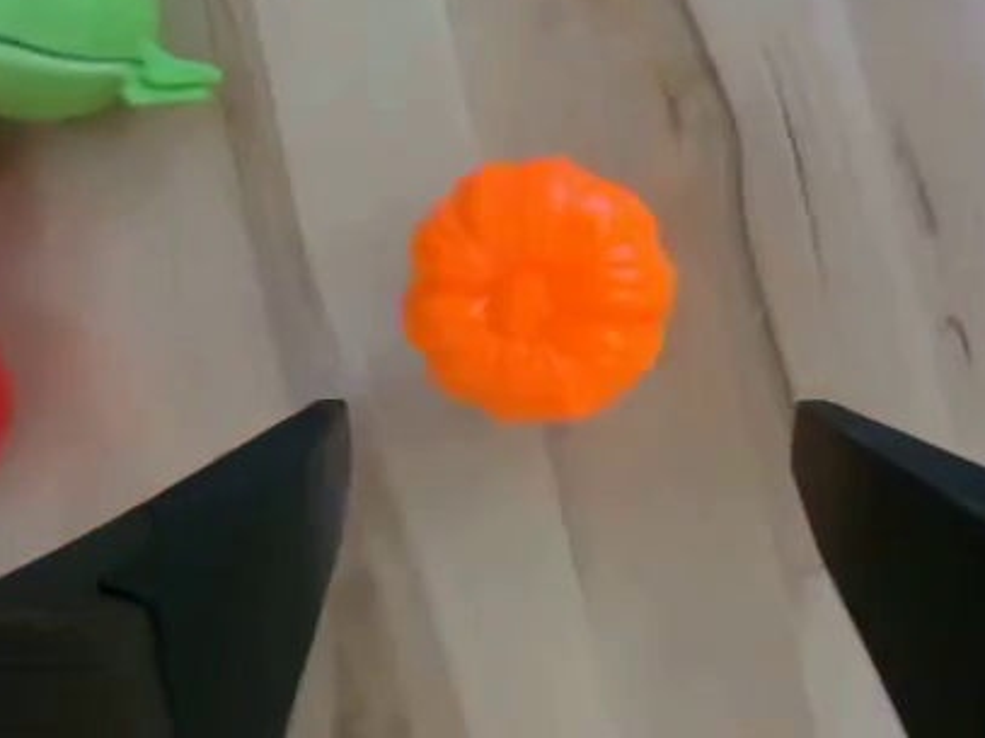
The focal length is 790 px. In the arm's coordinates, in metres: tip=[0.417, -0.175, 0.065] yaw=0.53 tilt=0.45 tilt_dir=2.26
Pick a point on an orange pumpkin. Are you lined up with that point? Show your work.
Orange pumpkin: pixel (540, 286)
Where the gripper would land: (592, 416)
Offset right in the picture ≈ -0.009 m
Offset up in the picture ≈ 0.024 m
Picture right, in the arm's axes = (cos(yaw), sin(yaw)) = (cos(0.53), sin(0.53)) = (0.863, 0.506)
Picture up, in the arm's axes = (-sin(yaw), cos(yaw)) = (-0.506, 0.863)
Move = offset right · picture right + offset up · picture up = -0.009 · (0.863, 0.506) + 0.024 · (-0.506, 0.863) = (-0.020, 0.016) m
Goal = tip + move = (0.417, -0.175) + (-0.020, 0.016) = (0.397, -0.159) m
Distance to move = √((-0.020)² + 0.016²) = 0.026 m
Lined up (within 0.02 m)? 0.026 ≥ 0.02, so no
